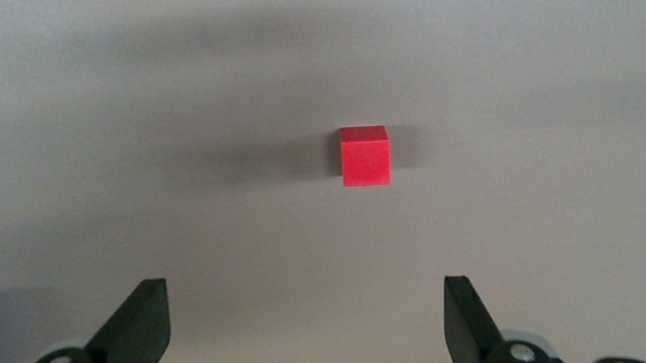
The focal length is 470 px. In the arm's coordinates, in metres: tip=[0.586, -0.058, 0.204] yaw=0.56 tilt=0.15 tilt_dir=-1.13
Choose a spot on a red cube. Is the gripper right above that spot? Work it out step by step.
Red cube: pixel (365, 160)
Where the gripper would land: (325, 120)
Gap right in the picture ≈ 0.030 m
Gap up in the picture ≈ -0.022 m
Picture right, in the arm's axes = (cos(yaw), sin(yaw)) = (cos(0.56), sin(0.56)) = (0.847, 0.531)
Picture up, in the arm's axes = (-sin(yaw), cos(yaw)) = (-0.531, 0.847)
Move = gap right × picture right + gap up × picture up = 0.030 × (0.847, 0.531) + (-0.022) × (-0.531, 0.847) = (0.037, -0.003) m
New position = tip + move = (0.586, -0.058) + (0.037, -0.003) = (0.623, -0.061) m
Length of the move = √(0.037² + (-0.003)²) = 0.037 m
Lined up (within 0.02 m)? 0.037 ≥ 0.02, so no
